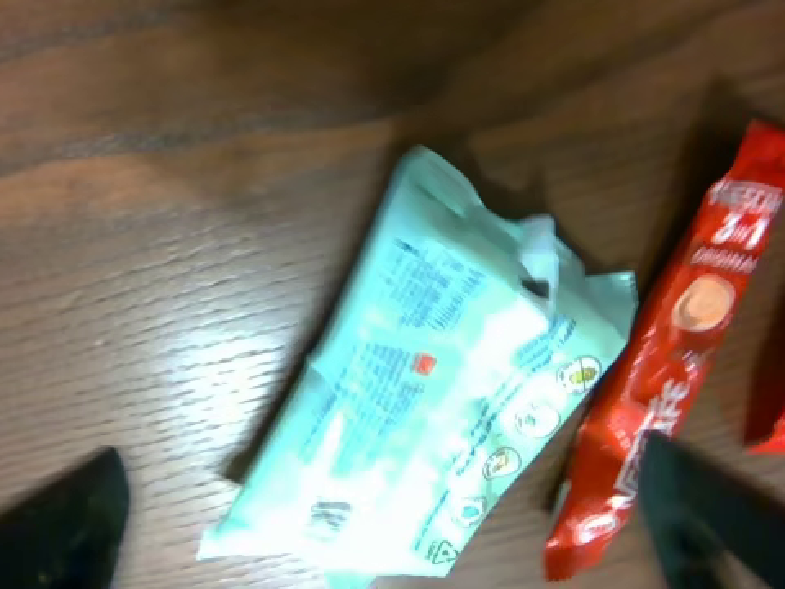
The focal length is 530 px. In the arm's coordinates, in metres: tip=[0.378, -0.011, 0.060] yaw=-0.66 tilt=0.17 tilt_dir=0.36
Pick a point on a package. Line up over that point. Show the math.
Package: pixel (646, 393)
Going straight down, the gripper lands at: (354, 372)
Gap right in the picture ≈ 0.091 m
Gap up in the picture ≈ -0.015 m
Picture right, in the arm's axes = (cos(yaw), sin(yaw)) = (cos(-0.66), sin(-0.66)) = (0.790, -0.613)
Picture up, in the arm's axes = (-sin(yaw), cos(yaw)) = (0.613, 0.790)
Move = gap right × picture right + gap up × picture up = 0.091 × (0.790, -0.613) + (-0.015) × (0.613, 0.790) = (0.063, -0.068) m
Target = tip + move = (0.378, -0.011) + (0.063, -0.068) = (0.441, -0.079) m
Distance to move = √(0.063² + (-0.068)²) = 0.093 m
Lined up before the move (within 0.02 m)? 0.093 ≥ 0.02, so no
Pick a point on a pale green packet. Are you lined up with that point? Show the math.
Pale green packet: pixel (458, 360)
Going straight down, the gripper lands at: (354, 372)
Gap right in the picture ≈ 0.028 m
Gap up in the picture ≈ 0.003 m
Picture right, in the arm's axes = (cos(yaw), sin(yaw)) = (cos(-0.66), sin(-0.66)) = (0.790, -0.613)
Picture up, in the arm's axes = (-sin(yaw), cos(yaw)) = (0.613, 0.790)
Move = gap right × picture right + gap up × picture up = 0.028 × (0.790, -0.613) + 0.003 × (0.613, 0.790) = (0.024, -0.015) m
Target = tip + move = (0.378, -0.011) + (0.024, -0.015) = (0.402, -0.026) m
Distance to move = √(0.024² + (-0.015)²) = 0.028 m
Lined up (within 0.02 m)? 0.028 ≥ 0.02, so no
